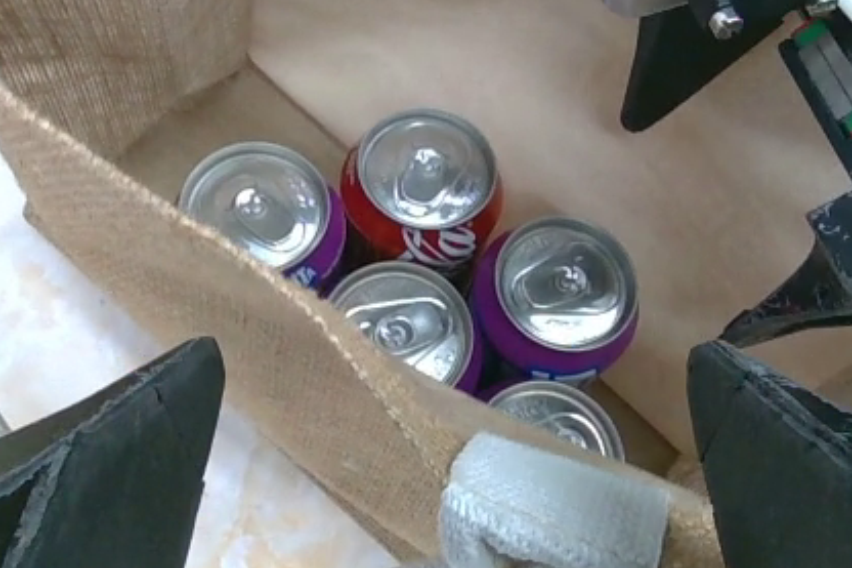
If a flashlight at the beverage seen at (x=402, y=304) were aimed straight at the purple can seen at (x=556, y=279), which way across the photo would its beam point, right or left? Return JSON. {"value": "right"}
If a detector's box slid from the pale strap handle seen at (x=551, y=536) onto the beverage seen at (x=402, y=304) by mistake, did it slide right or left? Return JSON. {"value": "left"}
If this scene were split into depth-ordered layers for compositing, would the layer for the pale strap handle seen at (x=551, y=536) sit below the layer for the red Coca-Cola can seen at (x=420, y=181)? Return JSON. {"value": "no"}
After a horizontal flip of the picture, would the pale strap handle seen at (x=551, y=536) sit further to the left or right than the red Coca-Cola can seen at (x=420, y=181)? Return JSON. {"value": "left"}
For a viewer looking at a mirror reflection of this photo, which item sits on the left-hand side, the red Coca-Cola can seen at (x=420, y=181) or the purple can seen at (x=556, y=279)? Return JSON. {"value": "the purple can"}
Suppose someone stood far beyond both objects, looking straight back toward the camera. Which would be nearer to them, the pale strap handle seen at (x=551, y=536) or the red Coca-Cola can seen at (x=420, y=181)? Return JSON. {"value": "the red Coca-Cola can"}
